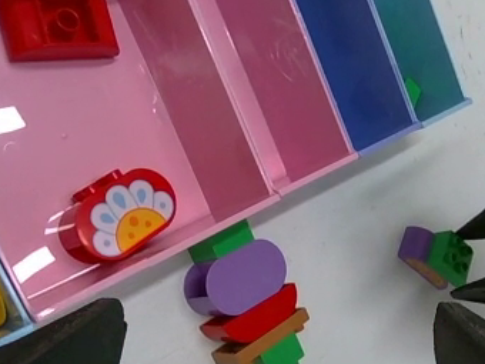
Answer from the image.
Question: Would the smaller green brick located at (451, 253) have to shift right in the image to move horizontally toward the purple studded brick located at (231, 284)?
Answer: no

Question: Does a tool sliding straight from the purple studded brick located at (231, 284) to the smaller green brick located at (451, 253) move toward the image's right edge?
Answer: yes

